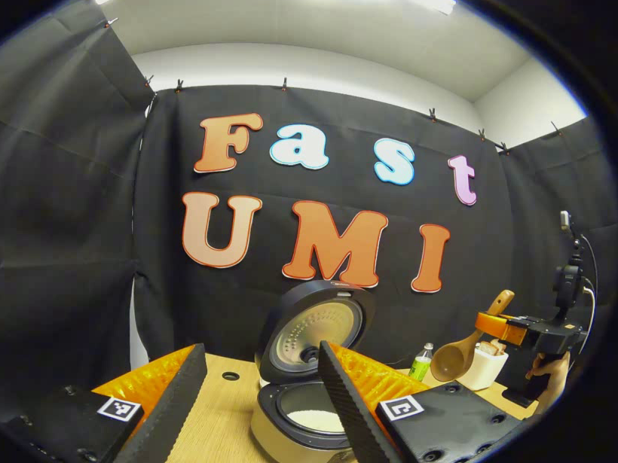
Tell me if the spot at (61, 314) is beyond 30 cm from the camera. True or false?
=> True
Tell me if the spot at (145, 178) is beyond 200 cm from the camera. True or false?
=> False
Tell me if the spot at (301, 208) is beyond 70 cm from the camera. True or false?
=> True
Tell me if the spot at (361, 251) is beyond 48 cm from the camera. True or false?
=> True
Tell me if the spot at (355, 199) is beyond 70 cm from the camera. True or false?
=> True
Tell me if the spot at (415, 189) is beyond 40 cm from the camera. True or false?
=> True
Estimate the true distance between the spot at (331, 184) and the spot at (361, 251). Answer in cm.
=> Straight line: 30.1 cm.
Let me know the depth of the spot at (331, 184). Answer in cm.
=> 91.1 cm or so.
